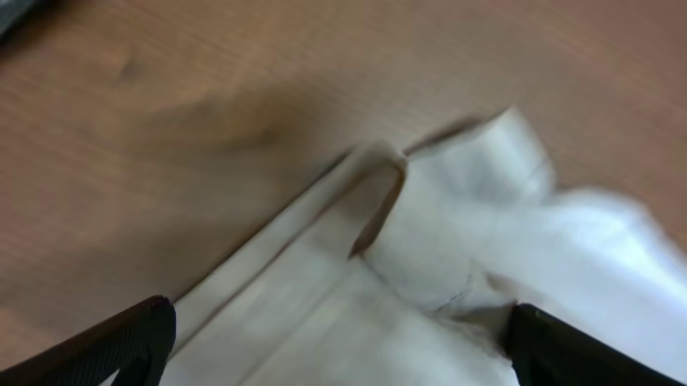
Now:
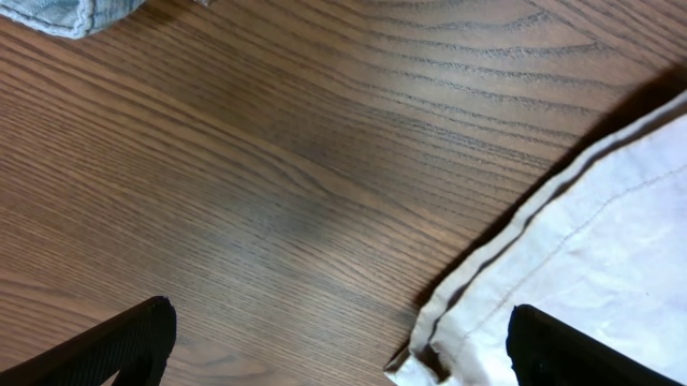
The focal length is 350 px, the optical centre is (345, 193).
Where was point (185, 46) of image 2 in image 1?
out of view
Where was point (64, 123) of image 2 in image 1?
out of view
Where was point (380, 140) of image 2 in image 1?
hidden
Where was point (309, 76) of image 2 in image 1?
[56, 223]
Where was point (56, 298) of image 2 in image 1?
out of view
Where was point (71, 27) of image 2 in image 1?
out of view
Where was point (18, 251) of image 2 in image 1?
out of view
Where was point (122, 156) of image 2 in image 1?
out of view
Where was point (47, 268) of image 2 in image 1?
out of view
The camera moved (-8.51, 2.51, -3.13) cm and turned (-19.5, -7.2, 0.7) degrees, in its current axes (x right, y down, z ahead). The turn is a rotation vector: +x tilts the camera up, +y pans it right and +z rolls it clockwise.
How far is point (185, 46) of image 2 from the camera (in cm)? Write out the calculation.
Match in image 1: out of view, so can't triangulate
Estimated depth ≈ 18.5 cm
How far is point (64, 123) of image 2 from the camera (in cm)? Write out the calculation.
Match in image 1: out of view, so can't triangulate
Estimated depth ≈ 20.2 cm
